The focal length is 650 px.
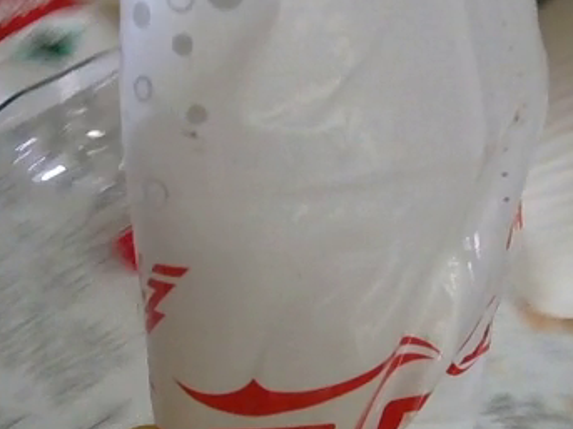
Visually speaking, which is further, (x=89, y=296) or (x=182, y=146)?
(x=89, y=296)

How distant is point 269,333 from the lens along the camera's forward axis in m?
0.073

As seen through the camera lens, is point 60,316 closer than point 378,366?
No

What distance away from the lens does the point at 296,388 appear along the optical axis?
7.5 cm

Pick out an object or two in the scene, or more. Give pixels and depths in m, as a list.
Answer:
- red-printed bottle (314,157): 0.072 m

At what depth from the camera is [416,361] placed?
8.3cm

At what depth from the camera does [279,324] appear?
0.073m

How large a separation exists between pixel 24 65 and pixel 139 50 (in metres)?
0.216

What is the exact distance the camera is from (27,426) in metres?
0.259

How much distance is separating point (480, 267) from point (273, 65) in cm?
4.1

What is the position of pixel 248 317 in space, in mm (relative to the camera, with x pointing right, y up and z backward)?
(-4, -11, -72)

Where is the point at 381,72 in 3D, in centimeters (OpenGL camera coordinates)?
(1.1, 1.6, -7.5)

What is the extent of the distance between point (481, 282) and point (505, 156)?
0.017m

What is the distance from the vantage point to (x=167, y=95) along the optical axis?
6.8 cm

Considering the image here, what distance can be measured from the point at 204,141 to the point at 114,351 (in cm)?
24.2

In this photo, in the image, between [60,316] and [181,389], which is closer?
[181,389]

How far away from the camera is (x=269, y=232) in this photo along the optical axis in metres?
0.071

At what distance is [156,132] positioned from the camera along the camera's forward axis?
69 mm
